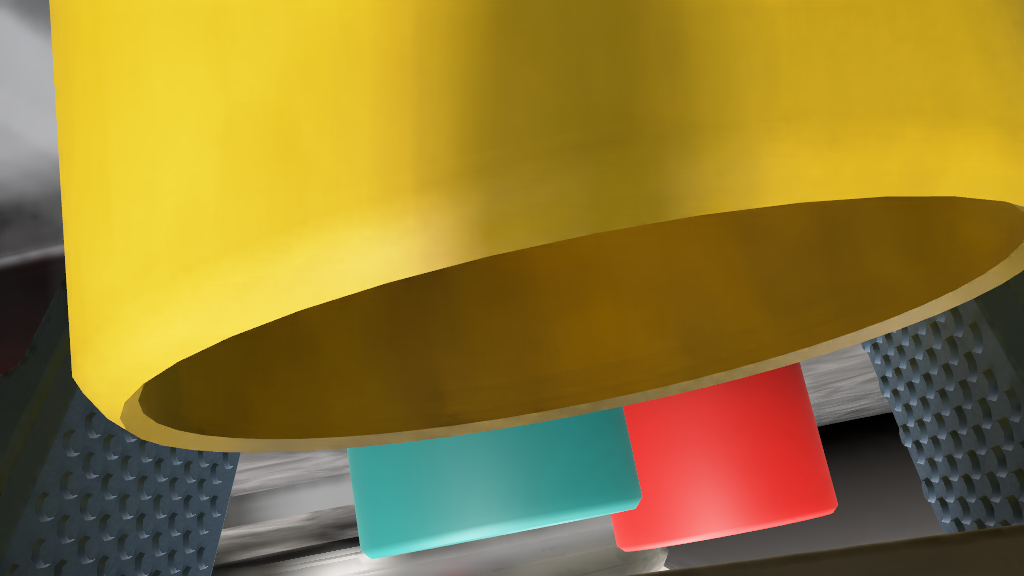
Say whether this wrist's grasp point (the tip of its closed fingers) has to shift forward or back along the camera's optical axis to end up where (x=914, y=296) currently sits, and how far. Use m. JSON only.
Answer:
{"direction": "back", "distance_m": 0.049}

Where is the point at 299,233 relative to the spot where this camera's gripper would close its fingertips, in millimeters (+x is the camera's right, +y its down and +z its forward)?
(-10, -2, -90)

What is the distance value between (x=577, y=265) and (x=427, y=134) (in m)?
0.070

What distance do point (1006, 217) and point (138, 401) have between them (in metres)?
0.065

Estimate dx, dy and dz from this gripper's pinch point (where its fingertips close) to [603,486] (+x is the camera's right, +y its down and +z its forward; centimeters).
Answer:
(2.5, 5.5, 12.1)

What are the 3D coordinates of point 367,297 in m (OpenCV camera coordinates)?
(-0.016, 0.001, 0.102)

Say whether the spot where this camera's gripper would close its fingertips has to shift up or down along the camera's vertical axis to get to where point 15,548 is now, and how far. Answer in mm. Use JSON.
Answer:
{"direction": "down", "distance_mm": 27}

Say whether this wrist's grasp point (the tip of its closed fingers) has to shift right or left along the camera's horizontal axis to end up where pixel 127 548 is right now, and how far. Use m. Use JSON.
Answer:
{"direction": "left", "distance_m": 0.046}

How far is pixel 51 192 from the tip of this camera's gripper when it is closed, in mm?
85

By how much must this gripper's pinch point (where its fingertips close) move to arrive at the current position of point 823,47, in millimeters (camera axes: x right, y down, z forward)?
(14, -10, -90)

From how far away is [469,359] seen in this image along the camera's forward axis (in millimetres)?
105

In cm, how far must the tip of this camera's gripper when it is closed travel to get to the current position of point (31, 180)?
8.5

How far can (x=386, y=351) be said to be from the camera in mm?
101

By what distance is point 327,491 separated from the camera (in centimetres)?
75.0

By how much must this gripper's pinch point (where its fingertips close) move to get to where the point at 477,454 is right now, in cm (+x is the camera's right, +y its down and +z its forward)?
(-0.9, 4.5, 11.2)

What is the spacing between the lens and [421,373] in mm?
102

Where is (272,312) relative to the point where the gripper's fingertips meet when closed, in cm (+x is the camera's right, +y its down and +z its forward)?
(-1.2, 0.2, -8.8)

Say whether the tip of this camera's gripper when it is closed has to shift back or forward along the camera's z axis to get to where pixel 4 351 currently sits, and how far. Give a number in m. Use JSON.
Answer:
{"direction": "forward", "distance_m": 0.048}

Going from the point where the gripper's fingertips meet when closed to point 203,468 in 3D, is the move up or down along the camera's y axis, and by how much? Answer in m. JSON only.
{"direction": "down", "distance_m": 0.027}

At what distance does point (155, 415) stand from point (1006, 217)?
65 mm
